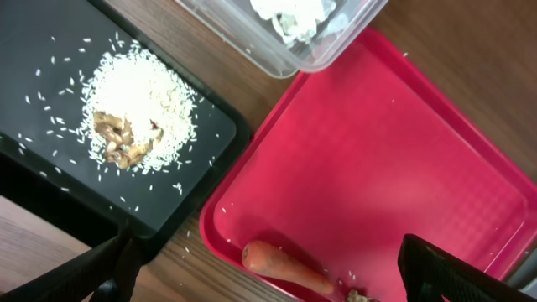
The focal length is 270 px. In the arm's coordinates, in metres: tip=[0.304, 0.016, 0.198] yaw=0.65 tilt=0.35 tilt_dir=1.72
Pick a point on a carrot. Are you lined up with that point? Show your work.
Carrot: at (265, 260)
Where the gripper would land: (235, 154)
Offset right in the image ≈ 0.030 m
Offset up in the image ≈ -0.112 m
Image right, in the arm's axes = (cos(yaw), sin(yaw)) = (cos(0.65), sin(0.65)) = (0.796, 0.605)
Image up, in the arm's axes = (-sin(yaw), cos(yaw)) = (-0.605, 0.796)
Move = offset right × image right + offset up × image up = 0.030 × (0.796, 0.605) + (-0.112) × (-0.605, 0.796) = (0.092, -0.071) m
Target = tip + move = (0.304, 0.016) + (0.092, -0.071) = (0.396, -0.055) m
Length of the move = √(0.092² + (-0.071)²) = 0.116 m
Lined up (within 0.02 m)? 0.116 ≥ 0.02, so no
